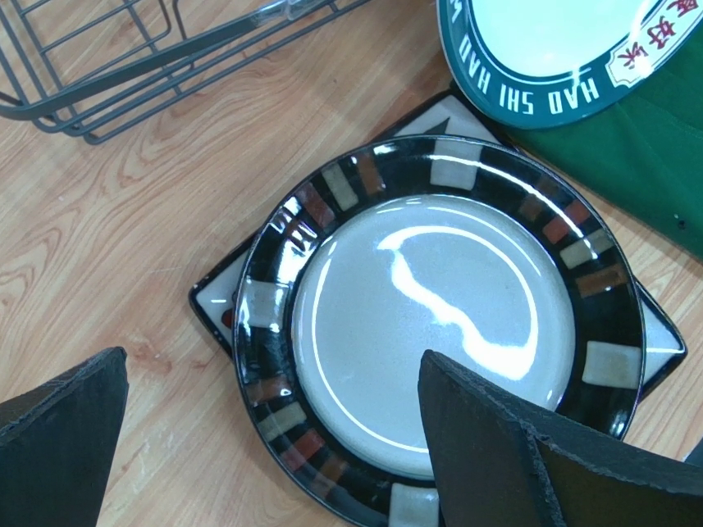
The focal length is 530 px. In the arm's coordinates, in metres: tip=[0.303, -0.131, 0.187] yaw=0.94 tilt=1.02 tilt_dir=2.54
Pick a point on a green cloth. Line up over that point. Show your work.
Green cloth: pixel (681, 154)
Spot straight below the gripper: (290, 374)
Offset right in the image ≈ 0.225 m
Offset up in the image ≈ 0.126 m
Image right, in the arm's axes = (cos(yaw), sin(yaw)) = (cos(0.94), sin(0.94)) = (0.590, 0.808)
Image up, in the arm's axes = (-sin(yaw), cos(yaw)) = (-0.808, 0.590)
Move = offset right × image right + offset up × image up = 0.225 × (0.590, 0.808) + 0.126 × (-0.808, 0.590) = (0.031, 0.256) m
New position = tip + move = (0.303, -0.131) + (0.031, 0.256) = (0.334, 0.125) m
Length of the move = √(0.031² + 0.256²) = 0.258 m
Lined up before moving (within 0.02 m)? 0.258 ≥ 0.02, so no
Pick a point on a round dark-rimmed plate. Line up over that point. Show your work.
Round dark-rimmed plate: pixel (454, 183)
Spot straight below the gripper: (290, 374)
Offset right in the image ≈ 0.095 m
Offset up in the image ≈ 0.109 m
Image right, in the arm's axes = (cos(yaw), sin(yaw)) = (cos(0.94), sin(0.94)) = (0.590, 0.808)
Image up, in the arm's axes = (-sin(yaw), cos(yaw)) = (-0.808, 0.590)
Move = offset right × image right + offset up × image up = 0.095 × (0.590, 0.808) + 0.109 × (-0.808, 0.590) = (-0.032, 0.141) m
New position = tip + move = (0.303, -0.131) + (-0.032, 0.141) = (0.271, 0.010) m
Length of the move = √((-0.032)² + 0.141²) = 0.145 m
Lined up before moving (within 0.02 m)? 0.145 ≥ 0.02, so no
